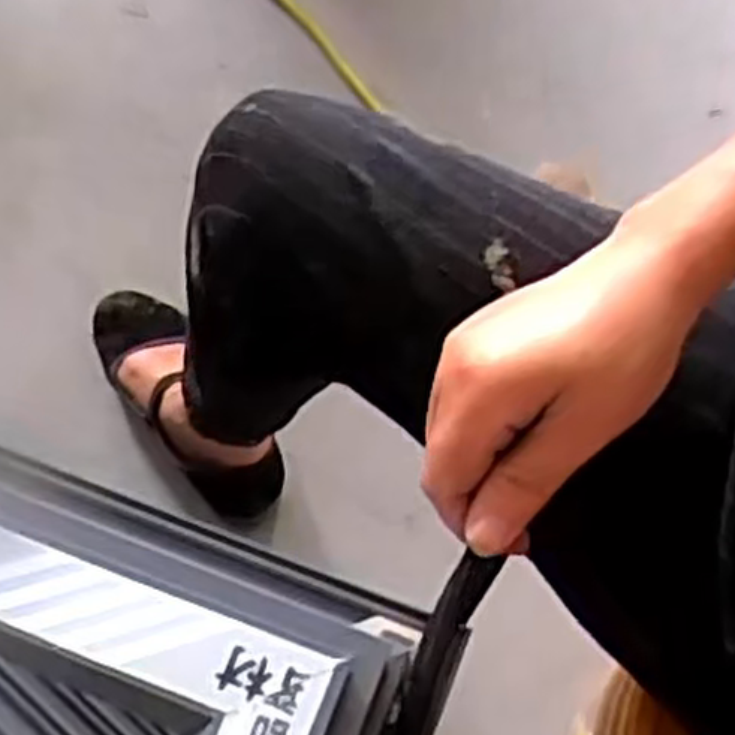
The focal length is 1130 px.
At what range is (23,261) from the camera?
102.8 cm

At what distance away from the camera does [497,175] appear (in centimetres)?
51.3

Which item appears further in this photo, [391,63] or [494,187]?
[391,63]

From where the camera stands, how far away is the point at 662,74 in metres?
1.13

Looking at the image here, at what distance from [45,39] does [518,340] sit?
0.92 metres

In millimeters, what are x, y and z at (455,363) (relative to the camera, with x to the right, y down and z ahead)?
(31, -2, 397)

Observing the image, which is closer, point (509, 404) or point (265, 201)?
point (509, 404)

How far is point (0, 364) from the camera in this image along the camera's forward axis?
101.5 cm

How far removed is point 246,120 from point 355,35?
0.63 meters

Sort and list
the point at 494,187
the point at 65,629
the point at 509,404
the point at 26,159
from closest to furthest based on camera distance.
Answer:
1. the point at 65,629
2. the point at 509,404
3. the point at 494,187
4. the point at 26,159

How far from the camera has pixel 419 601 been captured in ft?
3.44

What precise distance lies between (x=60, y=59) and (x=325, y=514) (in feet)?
1.81

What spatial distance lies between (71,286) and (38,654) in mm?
746

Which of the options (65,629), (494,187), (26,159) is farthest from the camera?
(26,159)

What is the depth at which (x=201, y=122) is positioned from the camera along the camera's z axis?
1.22m

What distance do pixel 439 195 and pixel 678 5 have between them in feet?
2.47

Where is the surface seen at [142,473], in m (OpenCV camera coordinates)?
(-0.209, 0.099, 1.044)

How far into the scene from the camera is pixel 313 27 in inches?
46.70

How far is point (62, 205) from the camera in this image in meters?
1.03

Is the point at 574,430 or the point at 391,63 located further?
the point at 391,63

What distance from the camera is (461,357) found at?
39.8 centimetres

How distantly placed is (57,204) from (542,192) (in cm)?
63.4

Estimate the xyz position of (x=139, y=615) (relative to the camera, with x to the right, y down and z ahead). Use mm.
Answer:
(-69, 75, 339)
